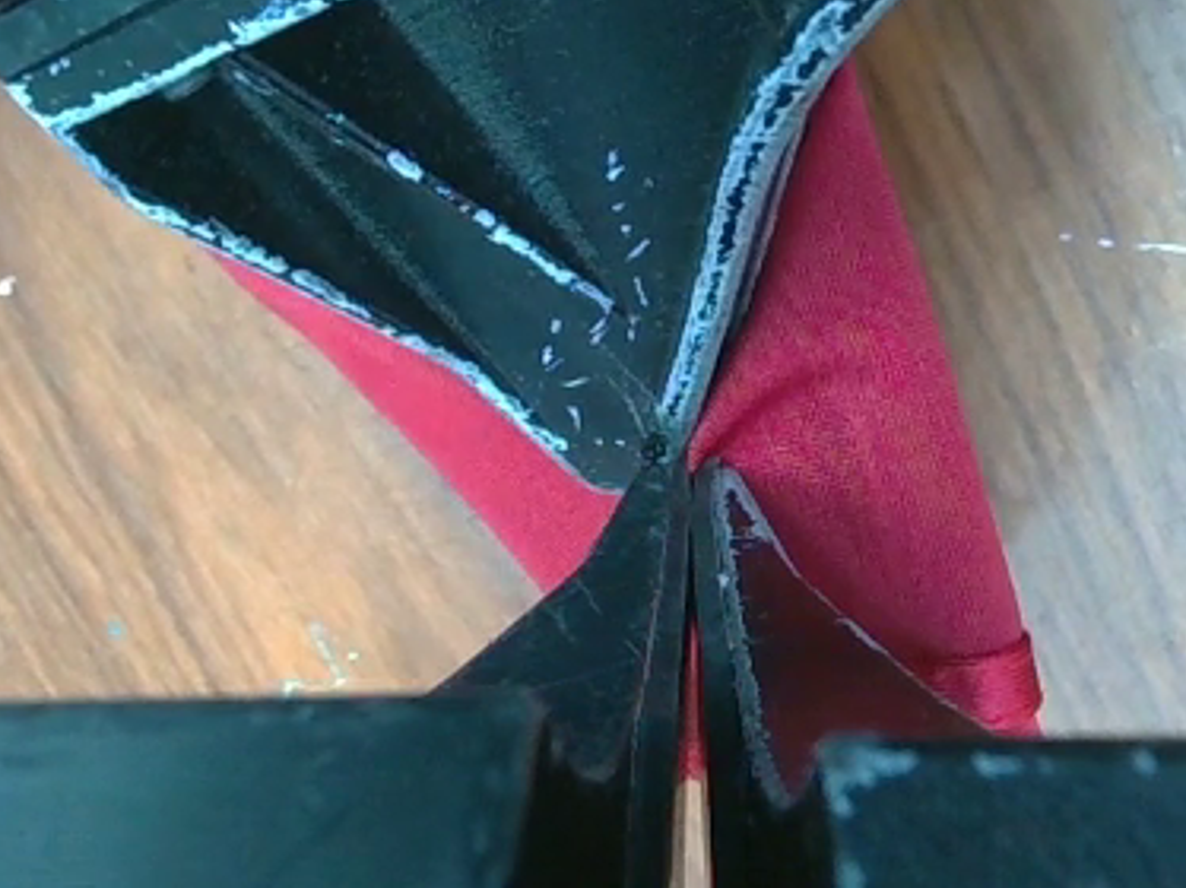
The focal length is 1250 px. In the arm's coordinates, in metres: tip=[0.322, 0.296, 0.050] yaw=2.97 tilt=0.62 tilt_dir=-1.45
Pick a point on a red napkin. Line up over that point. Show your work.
Red napkin: pixel (829, 410)
Going straight down, the gripper lands at: (745, 393)
Error right in the image: about 0.016 m
Error up in the image: about 0.012 m
Image right, in the arm's axes = (cos(yaw), sin(yaw)) = (cos(2.97), sin(2.97)) = (-0.985, 0.171)
Image up, in the arm's axes = (-sin(yaw), cos(yaw)) = (-0.171, -0.985)
Move = error right * image right + error up * image up = 0.016 * (-0.985, 0.171) + 0.012 * (-0.171, -0.985) = (-0.018, -0.009) m
New position = tip + move = (0.322, 0.296) + (-0.018, -0.009) = (0.304, 0.287) m
Distance to move = sqrt((-0.018)^2 + (-0.009)^2) = 0.02012 m
Lined up before moving (within 0.02 m)? 0.02012 >= 0.02, so no
